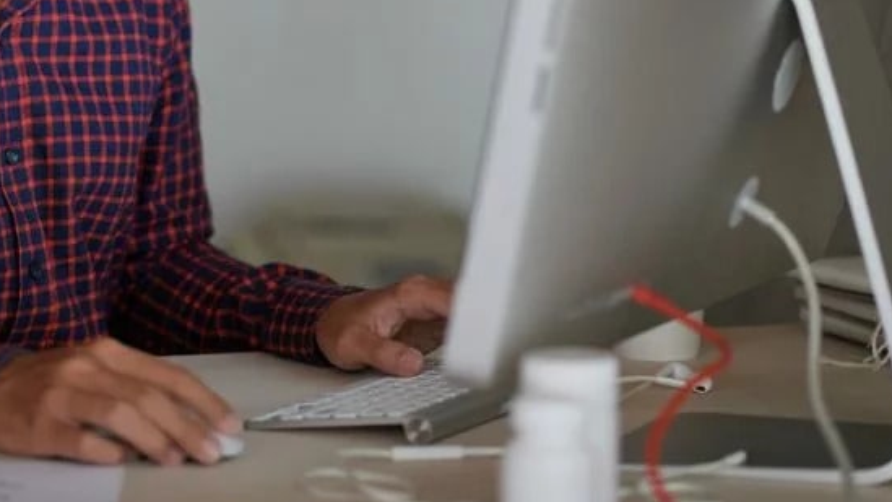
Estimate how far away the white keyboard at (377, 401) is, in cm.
140.1
